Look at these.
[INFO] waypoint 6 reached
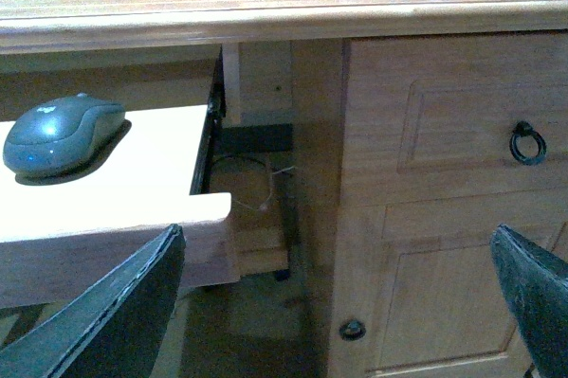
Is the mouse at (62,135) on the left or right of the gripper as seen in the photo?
From what I can see, left.
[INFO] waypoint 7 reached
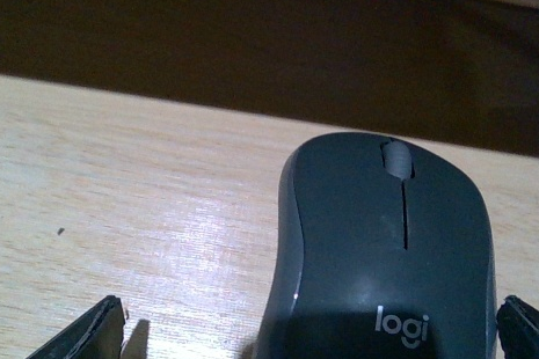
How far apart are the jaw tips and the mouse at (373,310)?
About 1.5 centimetres straight-line.
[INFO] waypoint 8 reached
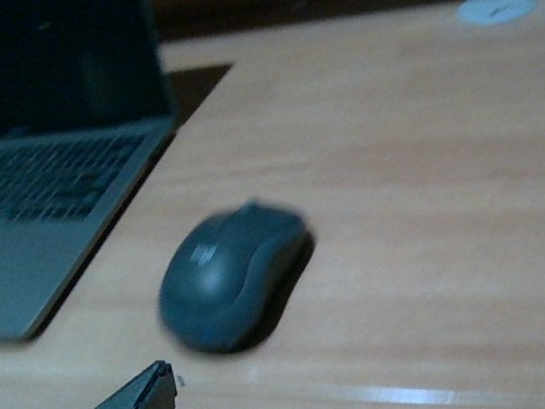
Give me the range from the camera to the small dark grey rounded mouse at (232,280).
That's 25.6 centimetres.
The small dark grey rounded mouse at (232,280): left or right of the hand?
Left.
